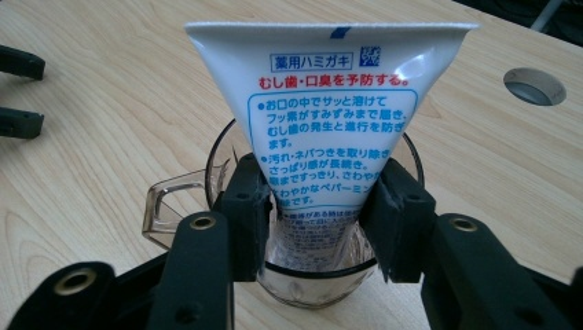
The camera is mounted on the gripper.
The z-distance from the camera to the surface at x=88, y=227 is 20 cm.
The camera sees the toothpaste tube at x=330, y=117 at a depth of 7 cm.
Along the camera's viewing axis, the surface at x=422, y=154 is 23 cm out.
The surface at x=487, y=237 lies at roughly 7 cm from the camera.
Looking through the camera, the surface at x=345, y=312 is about 17 cm away.
